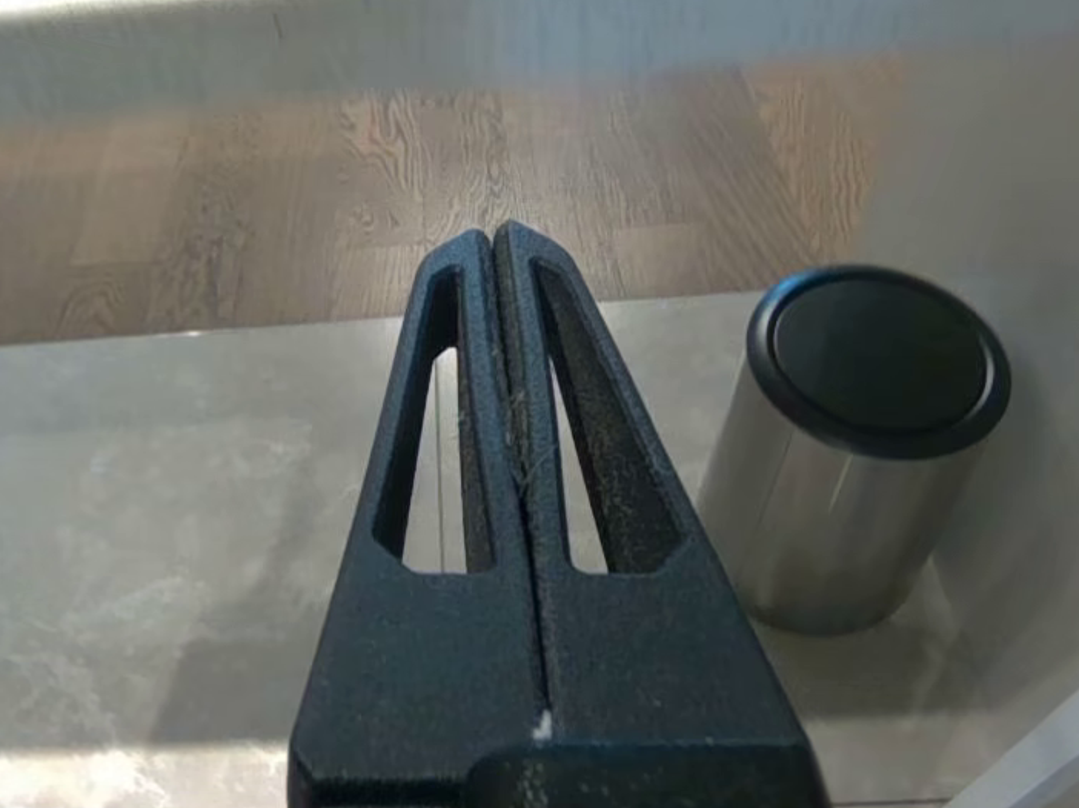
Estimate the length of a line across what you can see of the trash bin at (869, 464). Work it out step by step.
Physical span ~ 20.0 cm
Opposite edges: (735, 394), (950, 506)
Apparent span = sqrt((950 - 735)**2 + (506 - 394)**2) = 242 px
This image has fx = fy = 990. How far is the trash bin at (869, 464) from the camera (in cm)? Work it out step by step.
Depth = focal length * physical span / apparent span = 990 * 20.0 / 242 = 81.8 cm
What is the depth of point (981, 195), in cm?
85.4
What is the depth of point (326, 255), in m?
1.354
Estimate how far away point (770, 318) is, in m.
0.842
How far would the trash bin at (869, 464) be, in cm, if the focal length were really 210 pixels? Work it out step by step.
Depth = focal length * physical span / apparent span = 210 * 20.0 / 242 = 17.4 cm
